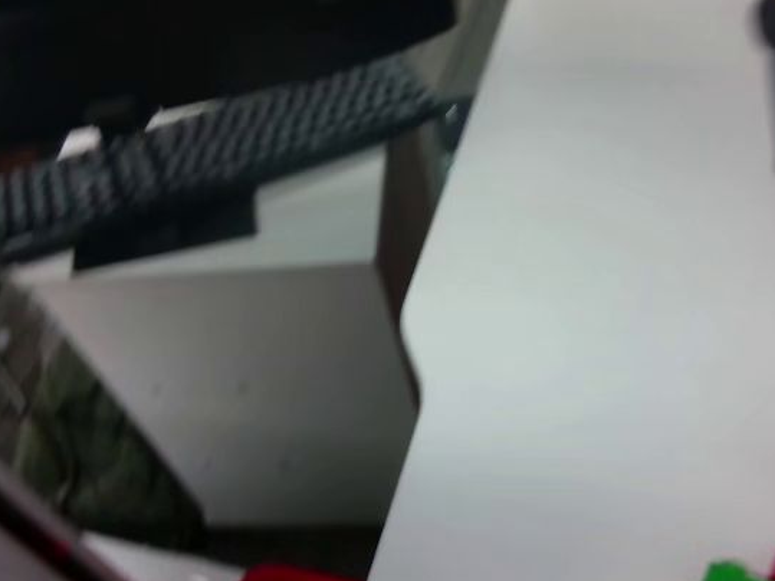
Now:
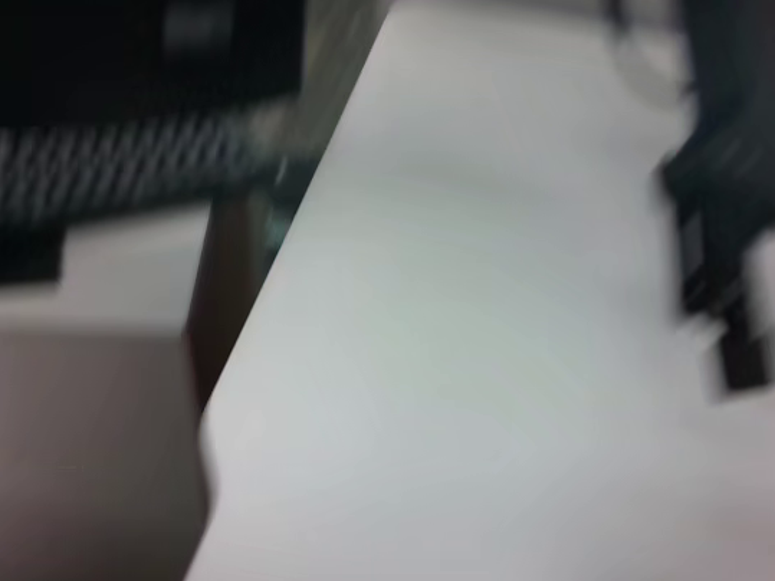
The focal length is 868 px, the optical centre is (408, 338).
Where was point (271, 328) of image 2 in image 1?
[450, 236]
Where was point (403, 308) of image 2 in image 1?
[582, 201]
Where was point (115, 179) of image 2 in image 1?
[294, 130]
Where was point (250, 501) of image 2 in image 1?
[448, 398]
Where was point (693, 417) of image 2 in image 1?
out of view
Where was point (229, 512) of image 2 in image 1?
[428, 410]
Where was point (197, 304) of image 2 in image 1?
[381, 240]
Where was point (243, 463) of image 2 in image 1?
[437, 364]
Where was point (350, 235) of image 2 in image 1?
[520, 137]
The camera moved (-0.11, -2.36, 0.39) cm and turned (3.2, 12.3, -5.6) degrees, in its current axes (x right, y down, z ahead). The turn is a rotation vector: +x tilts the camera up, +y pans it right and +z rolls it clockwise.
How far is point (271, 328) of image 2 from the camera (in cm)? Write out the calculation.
Match in image 1: (450, 236)
Lens distortion: small
With the camera's turn undone = (450, 236) rotated by (-3.2, -12.3, 5.6) degrees = (270, 280)
Parallax in y = 280 - 328 = -48 px
Pixels from centre = 280 - 338 = -58 px
Depth = (focal length × move down - pixels from centre × move ahead) / parallax = (868 × (-2.36) - (-58) × 0.39) / (-48) = (-2048.48 - (-22.62)) / (-48) = -2025.86 / (-48) = 42.2 cm
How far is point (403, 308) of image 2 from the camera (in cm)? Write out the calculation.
Match in image 1: (582, 201)
Lens distortion: small
With the camera's turn undone = (582, 201) rotated by (-3.2, -12.3, 5.6) degrees = (403, 261)
Parallax in y = 261 - 308 = -47 px
Pixels from centre = 261 - 338 = -77 px
Depth = (focal length × move down - pixels from centre × move ahead) / parallax = (868 × (-2.36) - (-77) × 0.39) / (-47) = (-2048.48 - (-30.03)) / (-47) = -2018.45 / (-47) = 42.9 cm
